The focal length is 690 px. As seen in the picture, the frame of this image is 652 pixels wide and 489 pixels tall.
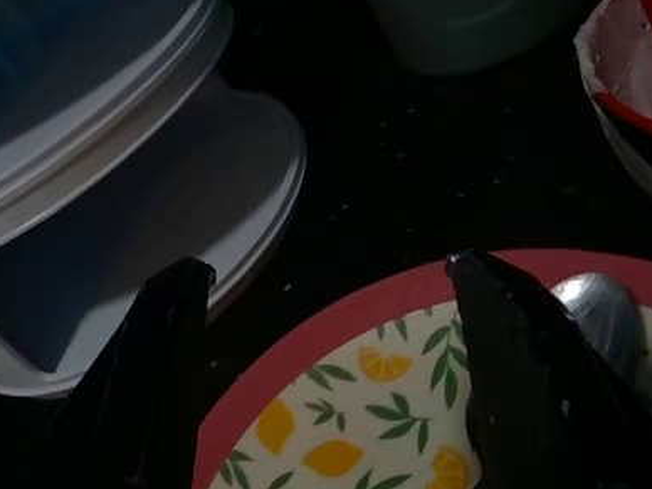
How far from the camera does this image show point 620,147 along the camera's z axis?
0.21 m

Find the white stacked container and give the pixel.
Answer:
[9,116]

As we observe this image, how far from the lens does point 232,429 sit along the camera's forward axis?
9.78 inches

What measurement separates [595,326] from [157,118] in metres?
0.18

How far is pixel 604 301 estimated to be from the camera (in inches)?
8.11

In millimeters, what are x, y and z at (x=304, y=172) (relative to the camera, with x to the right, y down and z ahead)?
(-11, -39, 361)

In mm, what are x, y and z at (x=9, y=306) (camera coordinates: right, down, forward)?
(-150, 30, 314)

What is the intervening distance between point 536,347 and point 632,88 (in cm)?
20.4

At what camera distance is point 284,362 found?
0.26m

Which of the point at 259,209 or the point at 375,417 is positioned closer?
the point at 375,417

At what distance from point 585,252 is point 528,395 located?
0.16m

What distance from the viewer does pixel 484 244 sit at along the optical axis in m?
0.28

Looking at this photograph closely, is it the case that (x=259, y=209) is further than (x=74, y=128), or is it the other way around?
(x=259, y=209)

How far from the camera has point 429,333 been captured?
24.5 cm

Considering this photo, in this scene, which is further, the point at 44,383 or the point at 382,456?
the point at 44,383

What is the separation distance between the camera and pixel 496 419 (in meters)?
0.10

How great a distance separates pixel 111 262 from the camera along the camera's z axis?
14.20 inches

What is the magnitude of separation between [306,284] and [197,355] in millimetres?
218
